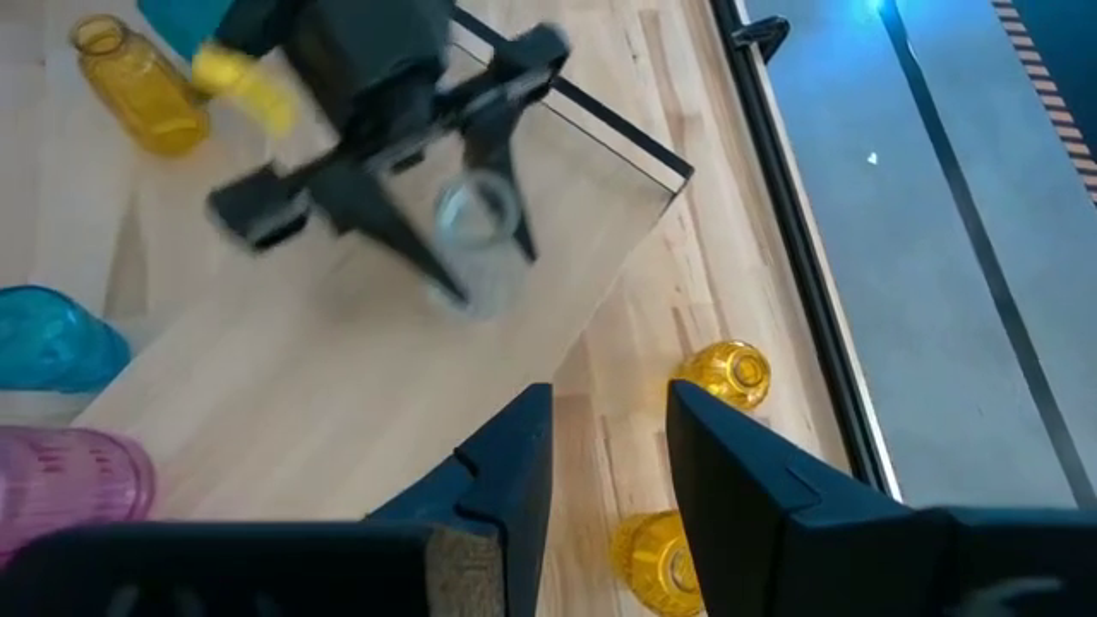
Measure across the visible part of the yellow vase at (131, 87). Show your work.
Real span ≈ 5.9 cm
Edges: (109, 107), (167, 58)
Span in pixels = √((167 - 109)² + (107 - 58)²) = 76 px
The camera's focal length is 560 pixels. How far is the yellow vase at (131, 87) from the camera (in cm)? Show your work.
Distance from the camera = focal length · real span / span in pixels = 560 · 5.9 / 76 = 43.5 cm
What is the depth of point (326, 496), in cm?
30.4
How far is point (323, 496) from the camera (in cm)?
30.3
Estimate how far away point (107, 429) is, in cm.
29.2
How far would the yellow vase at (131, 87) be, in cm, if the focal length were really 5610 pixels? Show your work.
Distance from the camera = focal length · real span / span in pixels = 5610 · 5.9 / 76 = 435.5 cm
